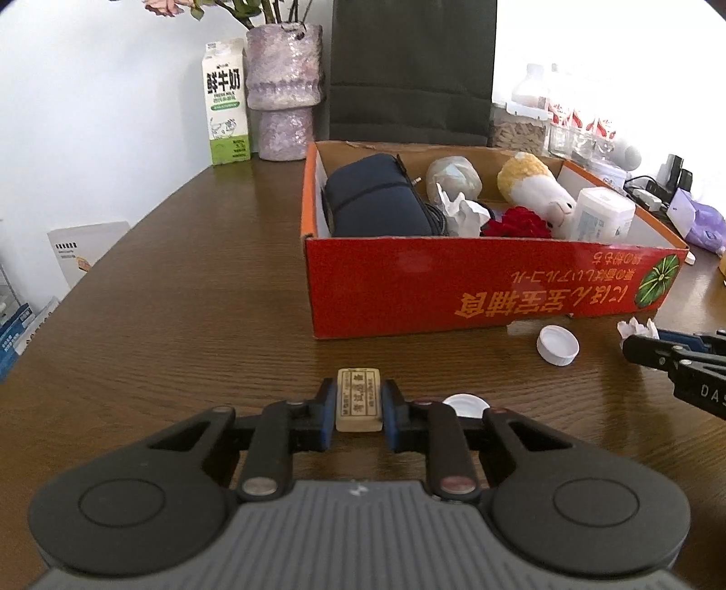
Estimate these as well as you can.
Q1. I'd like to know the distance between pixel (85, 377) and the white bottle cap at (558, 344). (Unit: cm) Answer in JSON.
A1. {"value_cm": 32.3}

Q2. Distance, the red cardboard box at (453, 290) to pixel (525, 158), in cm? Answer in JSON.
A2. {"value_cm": 22.1}

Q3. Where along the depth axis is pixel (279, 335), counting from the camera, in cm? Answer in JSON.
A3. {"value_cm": 21.4}

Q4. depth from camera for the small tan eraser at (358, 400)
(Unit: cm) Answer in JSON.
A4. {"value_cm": 14.0}

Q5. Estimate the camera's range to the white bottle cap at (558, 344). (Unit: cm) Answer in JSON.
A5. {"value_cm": 19.3}

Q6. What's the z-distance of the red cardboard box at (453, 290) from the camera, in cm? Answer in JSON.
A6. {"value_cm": 18.9}

